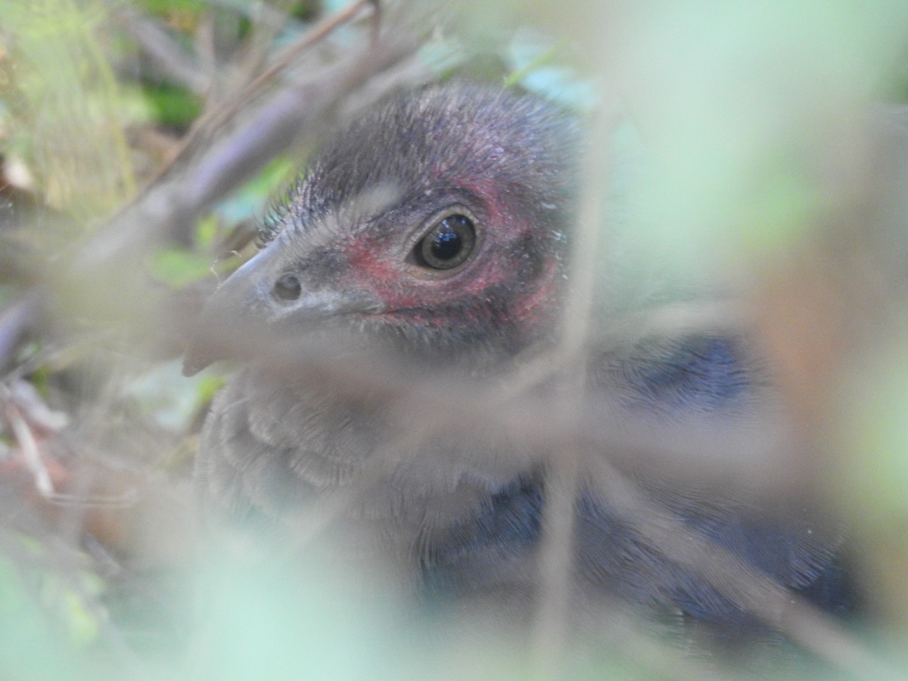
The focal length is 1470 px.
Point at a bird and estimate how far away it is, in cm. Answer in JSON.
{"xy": [480, 313], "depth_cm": 27.8}
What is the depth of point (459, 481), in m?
0.263
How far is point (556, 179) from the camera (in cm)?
28.3
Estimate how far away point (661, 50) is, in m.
0.163
